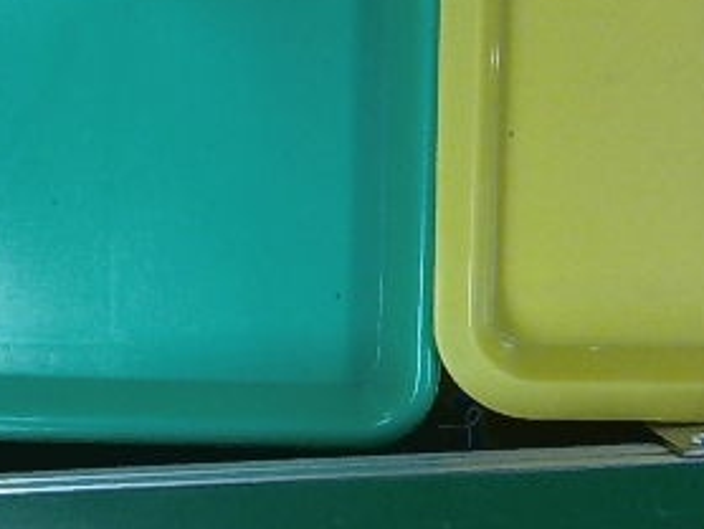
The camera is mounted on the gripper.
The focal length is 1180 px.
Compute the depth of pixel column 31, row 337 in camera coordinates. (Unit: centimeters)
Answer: I'd estimate 45.5 cm.
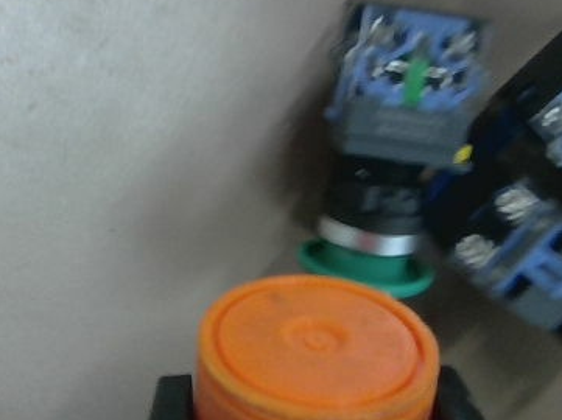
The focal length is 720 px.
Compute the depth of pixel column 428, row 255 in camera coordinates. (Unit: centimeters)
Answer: I'd estimate 23.7 cm.
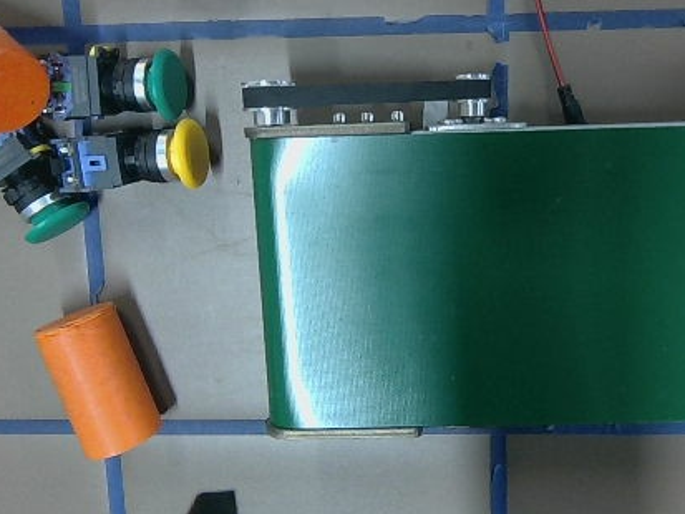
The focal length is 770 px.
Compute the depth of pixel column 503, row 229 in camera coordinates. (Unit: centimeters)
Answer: I'd estimate 36.2 cm.
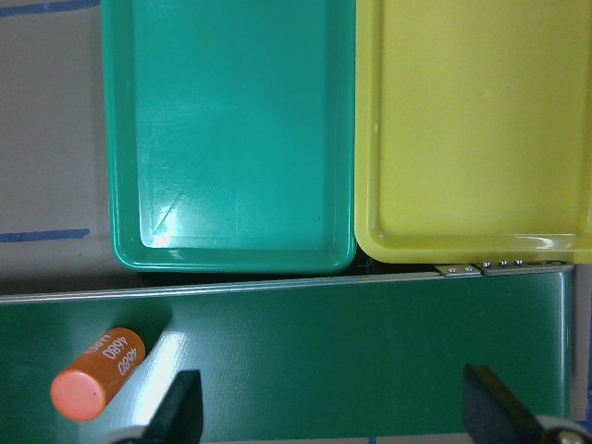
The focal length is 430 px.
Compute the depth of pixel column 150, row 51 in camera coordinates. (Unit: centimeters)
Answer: I'd estimate 44.1 cm.
